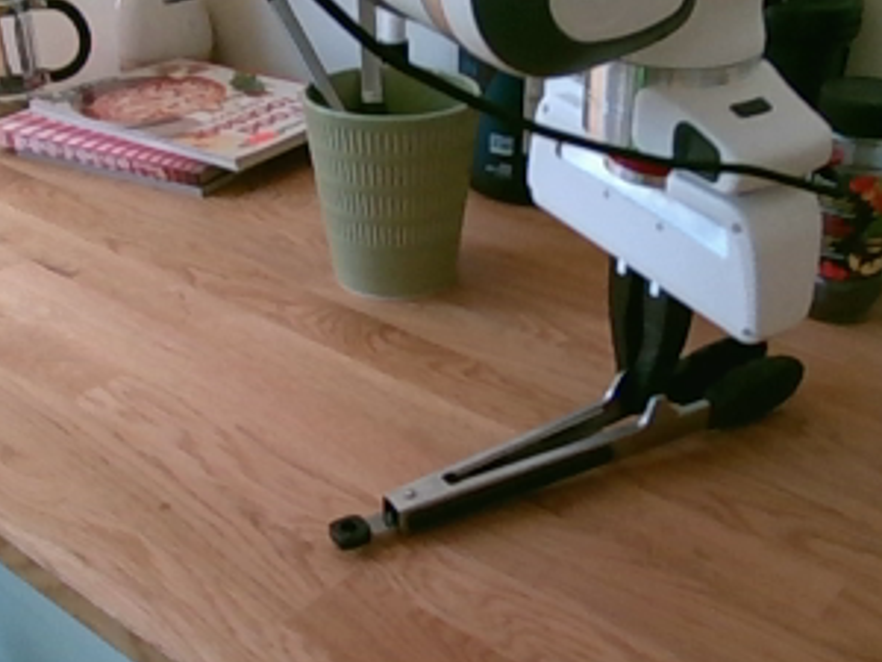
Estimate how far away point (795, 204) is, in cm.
54.4
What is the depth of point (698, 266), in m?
0.584
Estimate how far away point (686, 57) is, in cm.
53.7
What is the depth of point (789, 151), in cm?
53.0
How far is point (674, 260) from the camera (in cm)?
59.9
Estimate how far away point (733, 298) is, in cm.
56.8
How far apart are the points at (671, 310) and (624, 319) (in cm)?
3.7
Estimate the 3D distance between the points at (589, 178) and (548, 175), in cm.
4.1
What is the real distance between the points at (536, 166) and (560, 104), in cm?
4.8
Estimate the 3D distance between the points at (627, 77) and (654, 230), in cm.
8.8
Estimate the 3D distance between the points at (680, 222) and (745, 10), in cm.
10.6
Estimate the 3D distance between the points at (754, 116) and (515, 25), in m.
0.134
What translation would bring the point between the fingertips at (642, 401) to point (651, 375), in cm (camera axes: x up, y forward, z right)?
1.6, -3.0, 0.0
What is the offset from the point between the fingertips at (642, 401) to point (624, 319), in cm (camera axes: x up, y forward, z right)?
4.8, -3.1, -1.5
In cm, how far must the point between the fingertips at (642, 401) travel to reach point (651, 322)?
6.9
